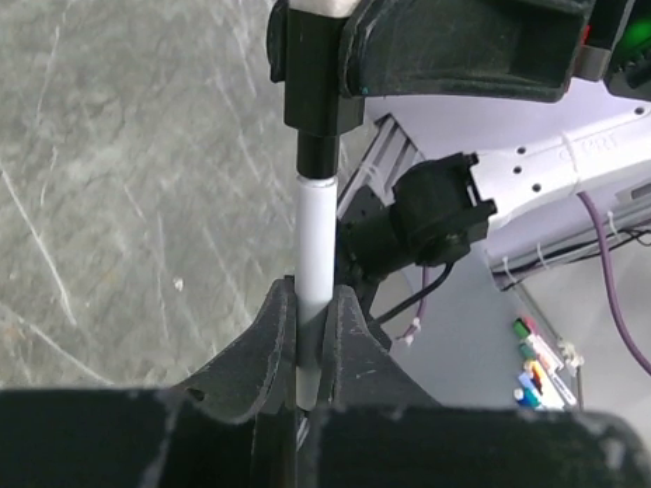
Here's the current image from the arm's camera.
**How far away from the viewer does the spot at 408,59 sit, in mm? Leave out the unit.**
106

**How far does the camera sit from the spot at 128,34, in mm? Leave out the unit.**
452

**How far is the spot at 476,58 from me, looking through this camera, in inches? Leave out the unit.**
5.1

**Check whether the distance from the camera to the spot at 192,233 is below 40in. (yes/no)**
yes

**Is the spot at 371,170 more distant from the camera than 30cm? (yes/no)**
yes

